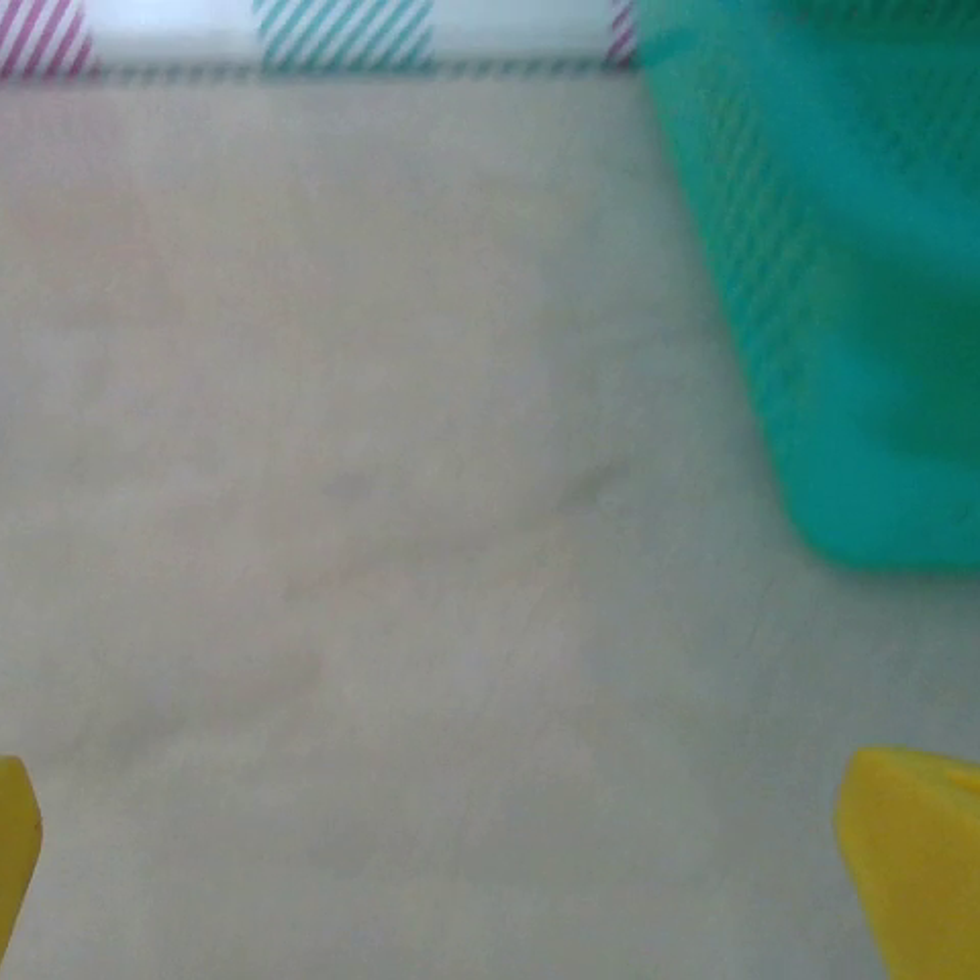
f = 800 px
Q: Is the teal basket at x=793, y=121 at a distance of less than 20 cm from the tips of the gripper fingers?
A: yes
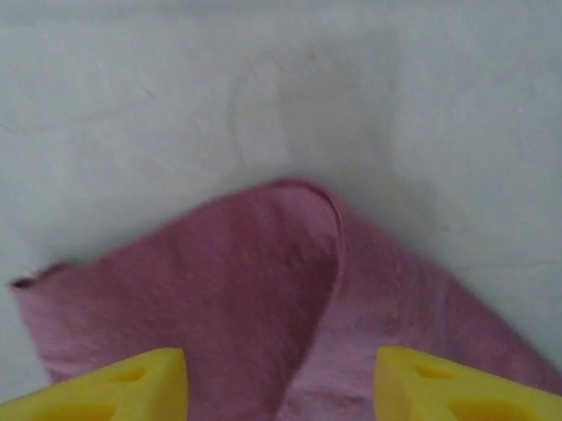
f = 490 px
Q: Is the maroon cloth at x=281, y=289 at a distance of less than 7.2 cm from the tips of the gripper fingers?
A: yes
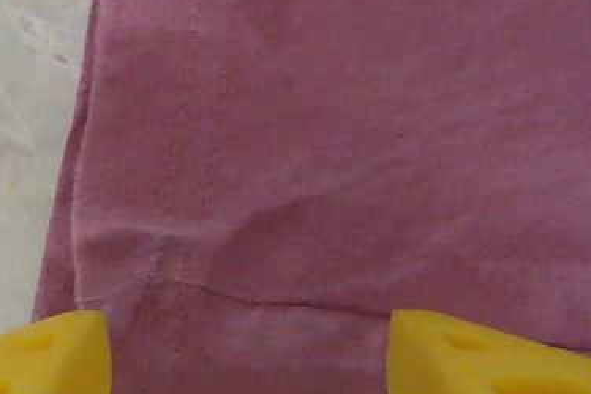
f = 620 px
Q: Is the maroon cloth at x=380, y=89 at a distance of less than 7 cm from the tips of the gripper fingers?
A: yes
